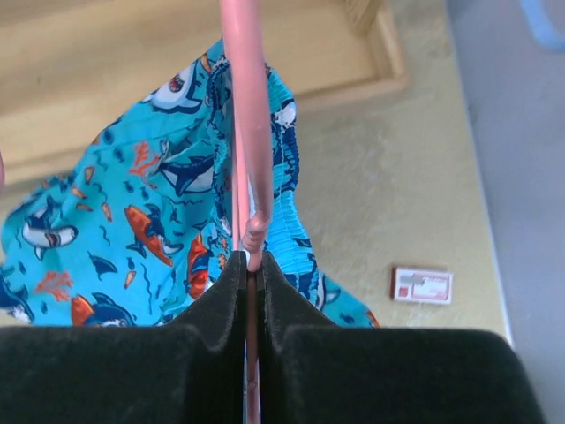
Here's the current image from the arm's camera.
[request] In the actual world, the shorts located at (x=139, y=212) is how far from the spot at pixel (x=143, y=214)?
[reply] 6 mm
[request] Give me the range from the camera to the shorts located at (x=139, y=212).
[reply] 409 mm
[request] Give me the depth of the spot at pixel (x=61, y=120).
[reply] 462 mm
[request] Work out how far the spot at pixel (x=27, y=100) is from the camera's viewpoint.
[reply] 462 mm
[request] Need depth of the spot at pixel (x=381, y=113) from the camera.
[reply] 494 mm
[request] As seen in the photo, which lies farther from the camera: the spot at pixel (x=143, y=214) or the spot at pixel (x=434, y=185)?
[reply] the spot at pixel (x=434, y=185)
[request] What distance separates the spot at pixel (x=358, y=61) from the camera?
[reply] 494 mm
